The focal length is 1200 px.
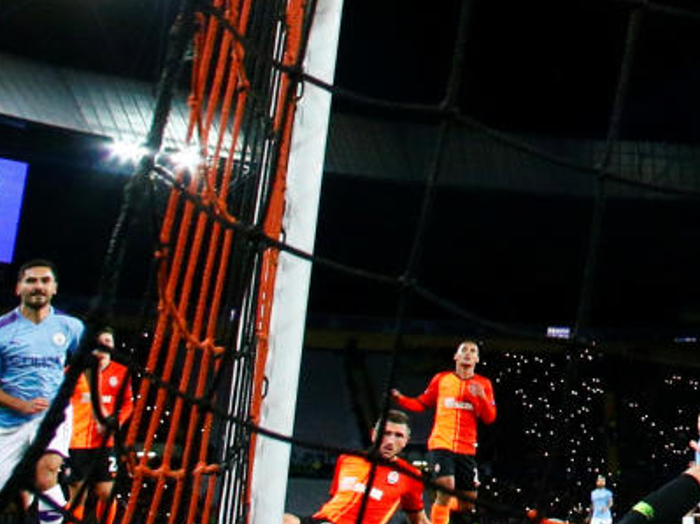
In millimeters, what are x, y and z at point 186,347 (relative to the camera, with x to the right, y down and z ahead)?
(-364, 191, 2772)

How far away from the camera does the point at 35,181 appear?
18.8 meters

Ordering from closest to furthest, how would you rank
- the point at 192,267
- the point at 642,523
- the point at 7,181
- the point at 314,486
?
the point at 192,267
the point at 642,523
the point at 7,181
the point at 314,486

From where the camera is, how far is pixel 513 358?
2210 centimetres

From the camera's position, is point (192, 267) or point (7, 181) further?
point (7, 181)

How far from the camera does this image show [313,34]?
122 inches

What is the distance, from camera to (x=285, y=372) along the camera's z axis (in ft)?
9.99

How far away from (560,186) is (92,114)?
719 centimetres

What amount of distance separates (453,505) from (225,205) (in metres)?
8.27

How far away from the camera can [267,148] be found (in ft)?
10.2

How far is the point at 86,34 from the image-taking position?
1719 centimetres

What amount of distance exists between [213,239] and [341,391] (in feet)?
63.8

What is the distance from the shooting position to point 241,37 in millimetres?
2485

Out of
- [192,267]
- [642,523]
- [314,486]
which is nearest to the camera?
[192,267]

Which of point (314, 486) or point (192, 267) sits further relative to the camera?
point (314, 486)

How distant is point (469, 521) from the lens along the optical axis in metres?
18.3

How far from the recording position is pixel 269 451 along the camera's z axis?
297 cm

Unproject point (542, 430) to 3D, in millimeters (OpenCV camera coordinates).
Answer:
(3515, 3052, 21769)

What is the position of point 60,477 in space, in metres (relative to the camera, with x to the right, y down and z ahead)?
(-0.66, 0.49, 2.87)

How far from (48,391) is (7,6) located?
11.0 m

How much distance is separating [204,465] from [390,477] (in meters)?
3.77

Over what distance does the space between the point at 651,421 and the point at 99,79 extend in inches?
437
